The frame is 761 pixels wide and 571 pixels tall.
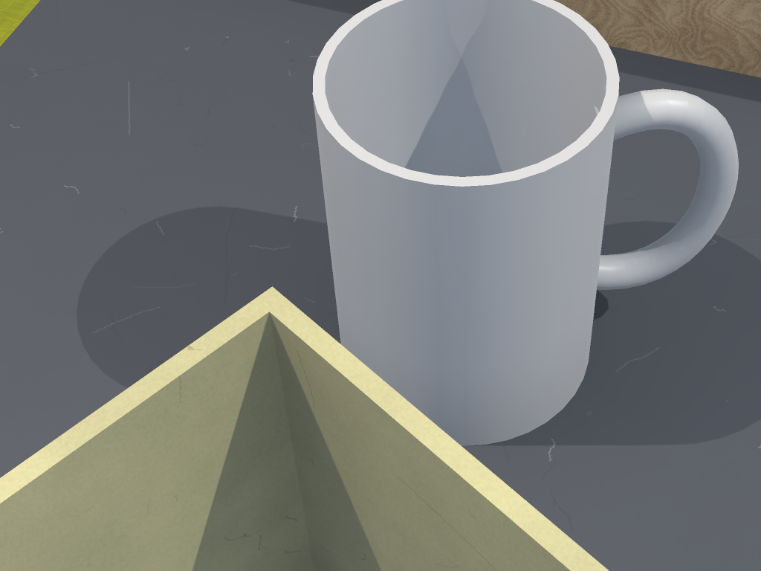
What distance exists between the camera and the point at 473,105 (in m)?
0.378

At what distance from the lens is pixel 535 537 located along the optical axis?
22.6 centimetres

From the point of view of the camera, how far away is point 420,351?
13.87 inches

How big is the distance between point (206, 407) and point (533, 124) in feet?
0.495

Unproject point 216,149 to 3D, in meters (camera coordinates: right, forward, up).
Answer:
(-0.056, 0.464, 0.046)

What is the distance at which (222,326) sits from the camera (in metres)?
0.258

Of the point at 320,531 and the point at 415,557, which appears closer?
the point at 415,557

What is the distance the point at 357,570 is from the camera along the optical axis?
1.015 feet

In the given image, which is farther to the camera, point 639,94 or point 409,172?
point 639,94

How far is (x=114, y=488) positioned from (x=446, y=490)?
63 millimetres

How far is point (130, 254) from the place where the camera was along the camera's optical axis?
0.434 metres

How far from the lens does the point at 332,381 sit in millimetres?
255

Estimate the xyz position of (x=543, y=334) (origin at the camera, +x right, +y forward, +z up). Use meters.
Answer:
(0.042, 0.352, -0.013)

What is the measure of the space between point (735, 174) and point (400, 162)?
0.093 m

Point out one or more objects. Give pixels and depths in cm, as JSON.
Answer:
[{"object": "mug", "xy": [496, 247], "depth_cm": 31.9}]

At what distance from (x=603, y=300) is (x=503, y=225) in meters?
0.108

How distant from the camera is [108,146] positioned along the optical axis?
18.41 inches
